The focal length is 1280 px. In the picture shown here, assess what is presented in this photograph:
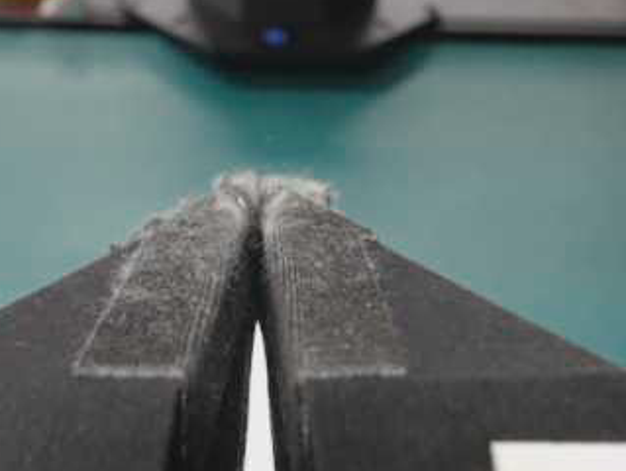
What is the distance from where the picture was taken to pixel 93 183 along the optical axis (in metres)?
0.67

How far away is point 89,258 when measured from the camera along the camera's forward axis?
619mm

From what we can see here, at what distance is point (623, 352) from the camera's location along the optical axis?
1.908ft

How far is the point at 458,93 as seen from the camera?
764 millimetres

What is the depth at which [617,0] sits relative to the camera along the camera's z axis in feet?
2.89

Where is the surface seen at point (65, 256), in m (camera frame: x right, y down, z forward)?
(-0.121, 0.010, 0.620)

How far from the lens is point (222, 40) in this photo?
2.462ft

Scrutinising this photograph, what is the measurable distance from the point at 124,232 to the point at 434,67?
249 mm

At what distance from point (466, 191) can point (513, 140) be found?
0.06 metres

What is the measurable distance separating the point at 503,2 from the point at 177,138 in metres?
0.28

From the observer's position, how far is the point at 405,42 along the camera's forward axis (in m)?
0.79

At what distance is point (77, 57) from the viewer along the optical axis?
0.78 m

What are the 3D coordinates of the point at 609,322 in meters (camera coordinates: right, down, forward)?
(0.137, 0.040, 0.598)

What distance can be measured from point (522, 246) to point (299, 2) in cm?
21.4

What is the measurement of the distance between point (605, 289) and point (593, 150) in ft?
0.42

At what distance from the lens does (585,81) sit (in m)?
0.78

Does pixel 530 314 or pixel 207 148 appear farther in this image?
pixel 207 148

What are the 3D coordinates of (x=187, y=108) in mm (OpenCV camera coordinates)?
(-73, -73, 735)

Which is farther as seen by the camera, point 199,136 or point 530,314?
point 199,136

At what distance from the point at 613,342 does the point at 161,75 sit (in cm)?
32.2
